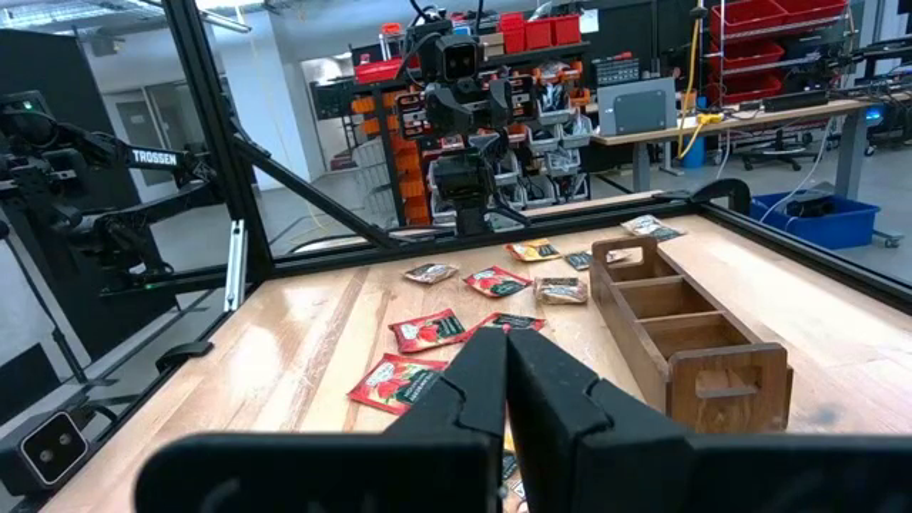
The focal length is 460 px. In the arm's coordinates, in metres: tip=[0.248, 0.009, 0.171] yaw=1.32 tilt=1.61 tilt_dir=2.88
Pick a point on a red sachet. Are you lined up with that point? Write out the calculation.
Red sachet: at (429, 332)
Spot straight below the gripper: below the picture
Offset right in the picture ≈ -0.071 m
Offset up in the picture ≈ 0.346 m
Picture right, in the arm's axes = (cos(yaw), sin(yaw)) = (cos(1.32), sin(1.32)) = (0.248, 0.969)
Picture up, in the arm's axes = (-sin(yaw), cos(yaw)) = (-0.969, 0.248)
Move = offset right * picture right + offset up * picture up = -0.071 * (0.248, 0.969) + 0.346 * (-0.969, 0.248) = (-0.353, 0.017) m
New position = tip + move = (0.248, 0.009) + (-0.353, 0.017) = (-0.105, 0.026) m
Length of the move = sqrt((-0.353)^2 + 0.017^2) = 0.353 m
Lined up (within 0.02 m)? 0.353 >= 0.02, so no
